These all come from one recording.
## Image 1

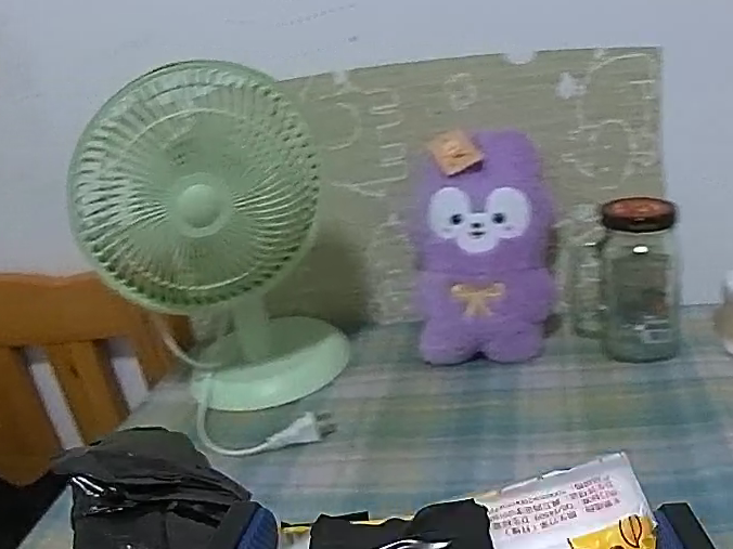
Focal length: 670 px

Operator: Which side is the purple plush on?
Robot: Right
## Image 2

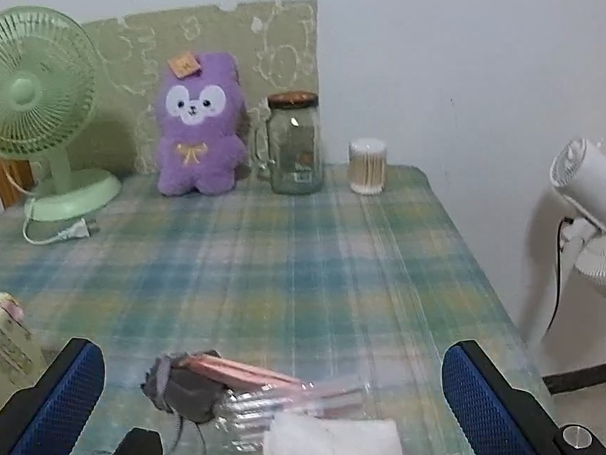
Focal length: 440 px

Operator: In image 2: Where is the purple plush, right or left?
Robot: Left
